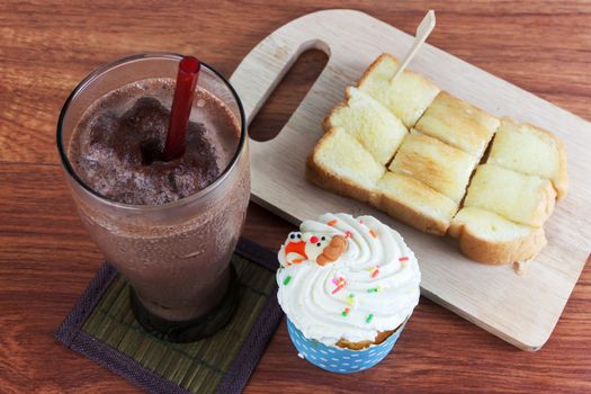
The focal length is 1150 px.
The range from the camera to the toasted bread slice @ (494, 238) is 0.61 m.
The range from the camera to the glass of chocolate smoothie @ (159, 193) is 0.50 m.
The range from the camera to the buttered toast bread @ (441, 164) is 0.63 m.
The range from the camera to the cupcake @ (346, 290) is 0.54 m.
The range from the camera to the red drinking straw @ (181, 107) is 0.48 m.
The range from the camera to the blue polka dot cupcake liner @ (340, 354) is 0.56 m.
